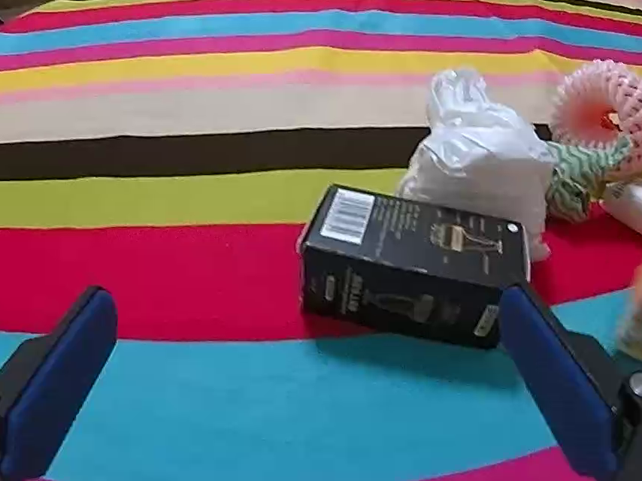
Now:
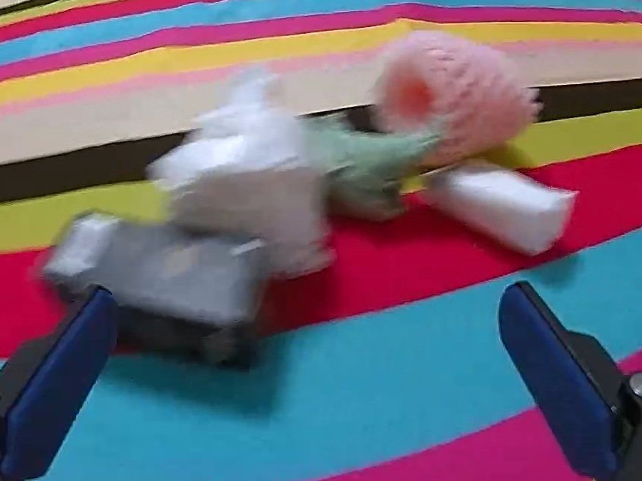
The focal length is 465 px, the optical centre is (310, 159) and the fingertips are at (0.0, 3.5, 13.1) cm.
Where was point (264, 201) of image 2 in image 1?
[521, 188]
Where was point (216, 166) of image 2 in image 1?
[484, 152]
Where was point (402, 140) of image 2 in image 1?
[599, 151]
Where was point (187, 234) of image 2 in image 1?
[451, 214]
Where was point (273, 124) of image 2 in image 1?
[518, 121]
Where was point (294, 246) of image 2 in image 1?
[532, 233]
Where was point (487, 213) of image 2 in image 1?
out of view
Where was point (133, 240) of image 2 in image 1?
[403, 214]
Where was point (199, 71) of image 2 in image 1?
[356, 74]
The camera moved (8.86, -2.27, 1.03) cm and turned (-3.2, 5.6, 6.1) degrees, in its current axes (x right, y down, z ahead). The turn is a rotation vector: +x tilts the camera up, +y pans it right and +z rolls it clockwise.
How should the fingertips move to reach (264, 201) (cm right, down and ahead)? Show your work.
Same point in image 1: (521, 188)
Lens distortion: too large to triangulate
Estimated depth ≈ 17.9 cm
Right of the camera = (x - centre x) * depth / focal length = (264 - 310) * 17.9 / 465 = -1.8 cm
Down from the camera = (y - centre y) * depth / focal length = (201 - 159) * 17.9 / 465 = 1.6 cm
Offset = (right, down, depth) - fingertips = (-1.8, 1.6, 17.9) - (0.0, 3.5, 13.1) = (-1.8, -1.9, 4.8) cm
Is that point where the fingertips would close? no
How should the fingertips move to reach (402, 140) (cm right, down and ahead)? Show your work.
Same point in image 1: (599, 151)
Lens distortion: too large to triangulate
Estimated depth ≈ 22.3 cm
Right of the camera = (x - centre x) * depth / focal length = (402 - 310) * 22.3 / 465 = 4.4 cm
Down from the camera = (y - centre y) * depth / focal length = (140 - 159) * 22.3 / 465 = -0.9 cm
Offset = (right, down, depth) - fingertips = (4.4, -0.9, 22.3) - (0.0, 3.5, 13.1) = (4.4, -4.4, 9.2) cm
Is that point where the fingertips would close? no
